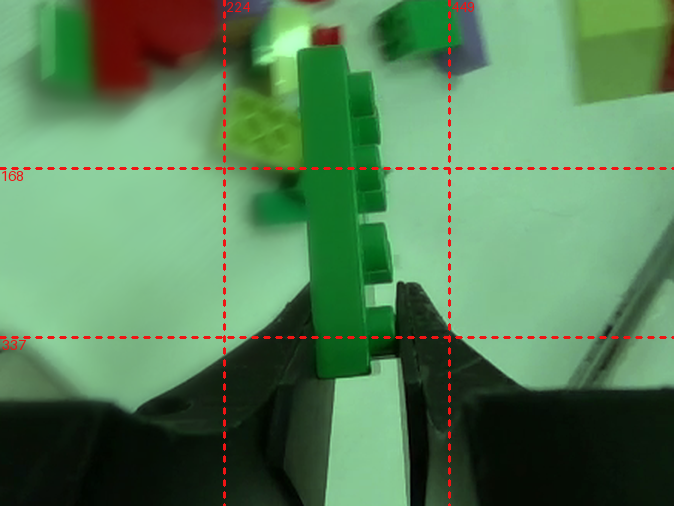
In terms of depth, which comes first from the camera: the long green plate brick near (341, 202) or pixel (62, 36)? The long green plate brick near (341, 202) is closer.
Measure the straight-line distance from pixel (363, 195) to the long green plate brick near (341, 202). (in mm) I get 16 mm.
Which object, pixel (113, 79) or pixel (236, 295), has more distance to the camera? I think pixel (236, 295).
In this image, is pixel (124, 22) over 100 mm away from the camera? yes
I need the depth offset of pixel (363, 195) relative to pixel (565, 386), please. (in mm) Close to -342 mm.
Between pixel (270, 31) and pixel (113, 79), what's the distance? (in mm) It's about 84 mm.
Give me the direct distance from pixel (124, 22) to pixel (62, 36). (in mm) approx 30 mm
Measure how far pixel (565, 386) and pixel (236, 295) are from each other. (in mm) About 279 mm apart.
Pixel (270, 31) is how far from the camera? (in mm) Maybe 315 mm.
